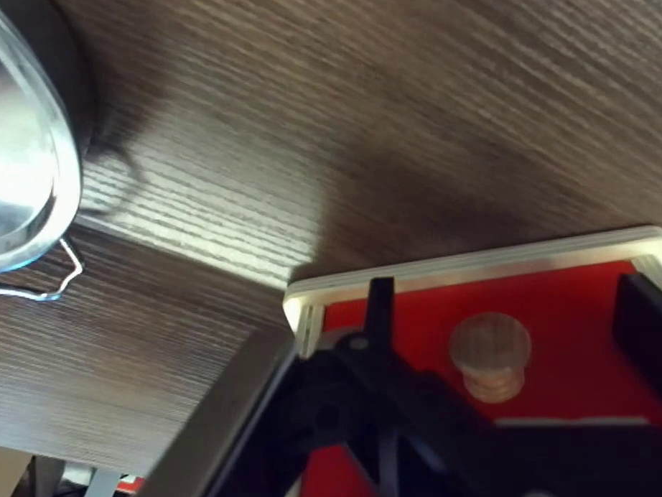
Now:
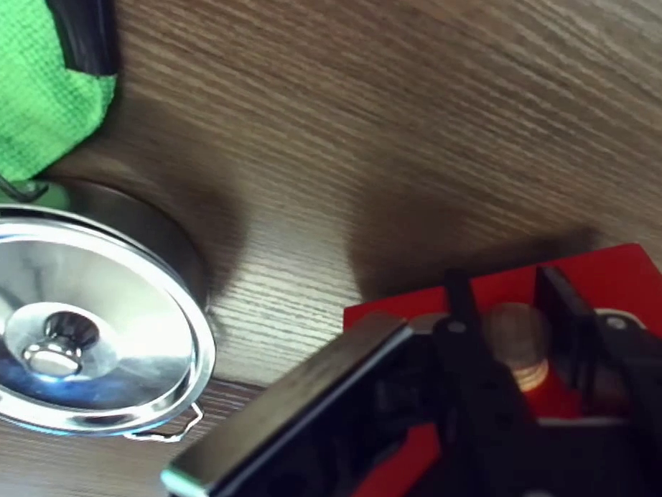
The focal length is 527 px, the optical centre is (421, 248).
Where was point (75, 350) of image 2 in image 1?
out of view
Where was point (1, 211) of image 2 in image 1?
out of view
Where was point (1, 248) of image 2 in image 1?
out of view
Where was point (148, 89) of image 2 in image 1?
out of view
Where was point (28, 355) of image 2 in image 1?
out of view
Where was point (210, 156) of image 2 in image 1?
out of view
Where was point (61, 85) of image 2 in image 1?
out of view
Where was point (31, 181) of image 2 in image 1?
out of view
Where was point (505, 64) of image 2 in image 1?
out of view
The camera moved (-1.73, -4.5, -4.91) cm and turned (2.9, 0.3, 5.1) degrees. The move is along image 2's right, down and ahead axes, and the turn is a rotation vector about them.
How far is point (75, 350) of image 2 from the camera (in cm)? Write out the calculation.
In image 1: out of view, so can't triangulate
Depth by eye ≈ 17.8 cm
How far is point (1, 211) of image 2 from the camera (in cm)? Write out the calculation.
In image 1: out of view, so can't triangulate
Depth by eye ≈ 15.8 cm
